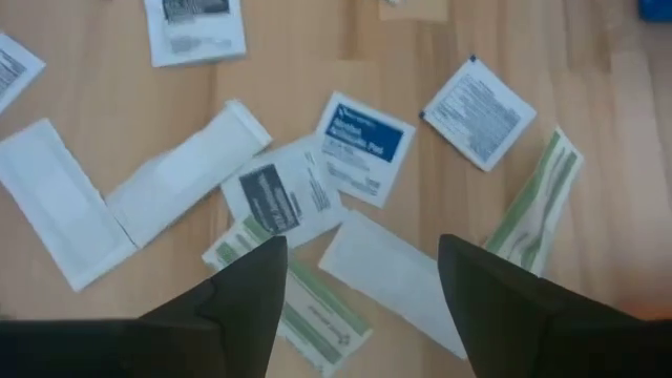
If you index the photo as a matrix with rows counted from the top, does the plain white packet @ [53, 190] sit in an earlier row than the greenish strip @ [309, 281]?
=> yes
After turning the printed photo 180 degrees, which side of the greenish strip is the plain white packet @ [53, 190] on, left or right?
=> right
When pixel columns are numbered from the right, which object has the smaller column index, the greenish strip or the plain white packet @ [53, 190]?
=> the greenish strip
